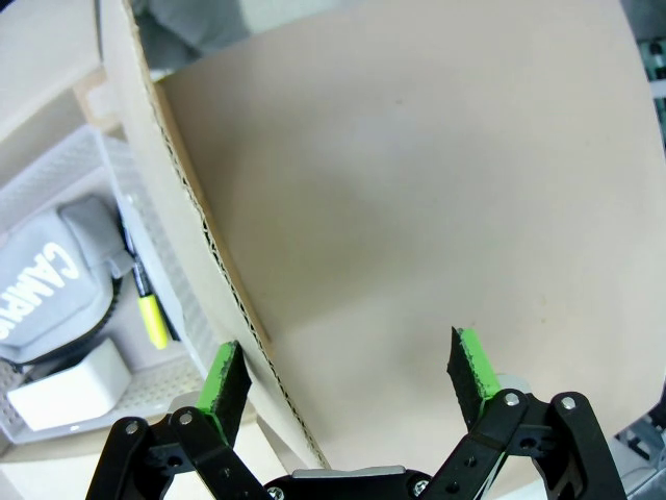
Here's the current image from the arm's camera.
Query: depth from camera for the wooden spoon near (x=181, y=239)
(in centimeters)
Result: Wooden spoon not visible.
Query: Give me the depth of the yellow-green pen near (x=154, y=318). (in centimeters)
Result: 29.2 cm.
